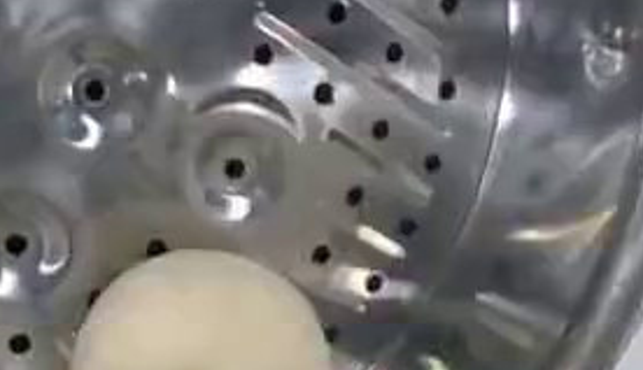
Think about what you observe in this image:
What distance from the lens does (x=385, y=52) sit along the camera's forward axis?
246 millimetres

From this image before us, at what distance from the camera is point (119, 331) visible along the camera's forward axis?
0.656ft

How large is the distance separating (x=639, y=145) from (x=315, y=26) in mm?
94

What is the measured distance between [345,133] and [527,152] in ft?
0.18

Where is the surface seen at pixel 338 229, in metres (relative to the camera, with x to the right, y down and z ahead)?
(0.005, 0.015, 0.257)

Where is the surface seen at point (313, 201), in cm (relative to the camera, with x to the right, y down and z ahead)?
(-0.4, 0.6, 25.1)

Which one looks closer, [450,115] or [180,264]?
[180,264]

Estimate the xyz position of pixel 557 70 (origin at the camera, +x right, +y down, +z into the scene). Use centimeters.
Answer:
(6.8, -3.3, 24.5)

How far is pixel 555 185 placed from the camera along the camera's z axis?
0.24 meters

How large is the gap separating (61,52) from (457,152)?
0.13 meters

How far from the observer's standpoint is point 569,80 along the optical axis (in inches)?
9.49

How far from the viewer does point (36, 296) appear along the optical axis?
22.1cm

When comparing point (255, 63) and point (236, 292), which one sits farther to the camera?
point (255, 63)

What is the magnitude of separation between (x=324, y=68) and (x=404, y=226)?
63 mm

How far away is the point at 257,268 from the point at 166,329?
36mm

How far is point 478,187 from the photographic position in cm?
26.7

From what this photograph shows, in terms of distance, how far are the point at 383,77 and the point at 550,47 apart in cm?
4.9

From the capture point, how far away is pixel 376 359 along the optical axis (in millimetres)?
269

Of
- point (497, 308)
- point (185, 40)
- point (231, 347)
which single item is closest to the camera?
point (231, 347)

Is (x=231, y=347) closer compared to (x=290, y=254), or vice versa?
(x=231, y=347)

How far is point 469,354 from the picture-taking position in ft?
0.81

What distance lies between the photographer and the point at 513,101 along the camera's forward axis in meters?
0.26

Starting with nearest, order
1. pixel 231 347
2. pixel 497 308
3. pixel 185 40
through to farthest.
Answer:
pixel 231 347 < pixel 185 40 < pixel 497 308
